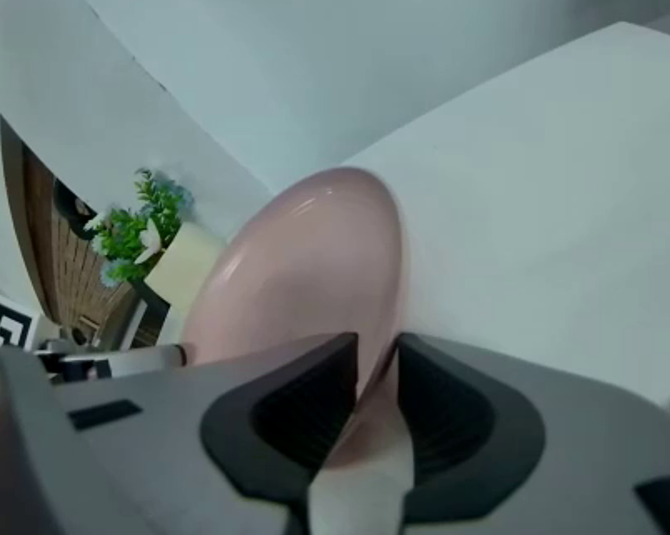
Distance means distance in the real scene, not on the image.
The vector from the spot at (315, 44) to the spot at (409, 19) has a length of 15.5cm.
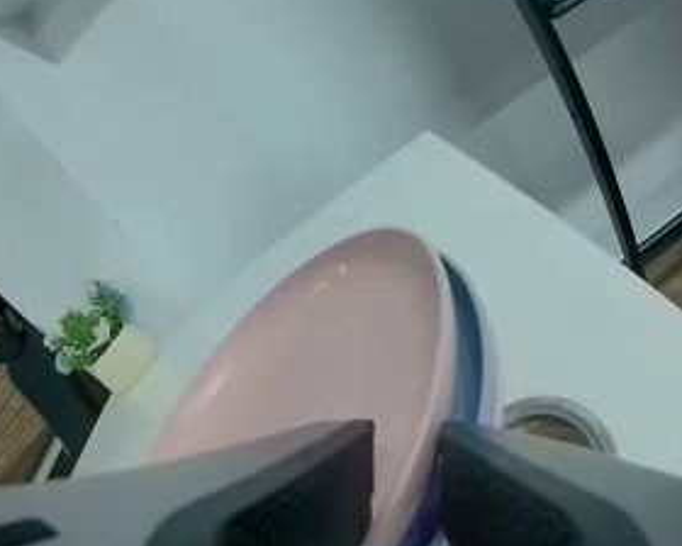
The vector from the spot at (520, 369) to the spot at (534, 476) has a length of 11.0cm.
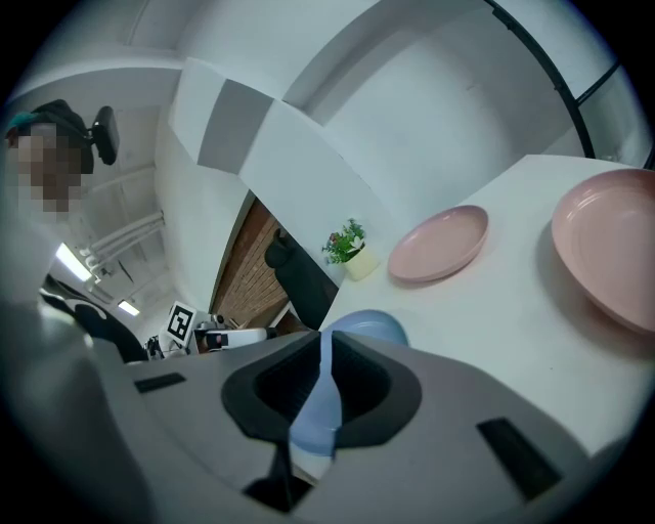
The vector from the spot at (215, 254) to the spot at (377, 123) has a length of 157.2cm.
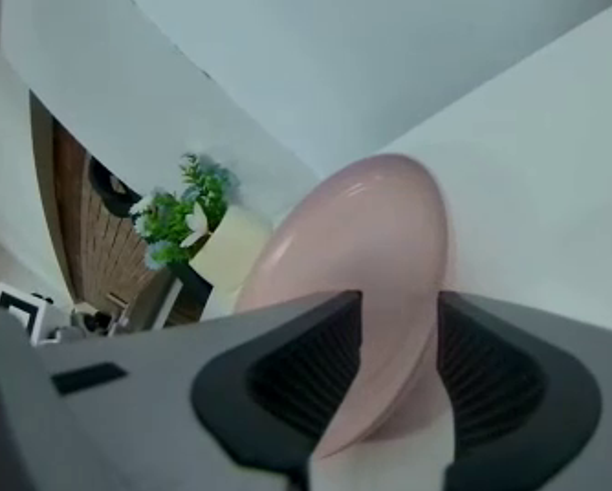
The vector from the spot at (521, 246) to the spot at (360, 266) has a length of 13.5cm.
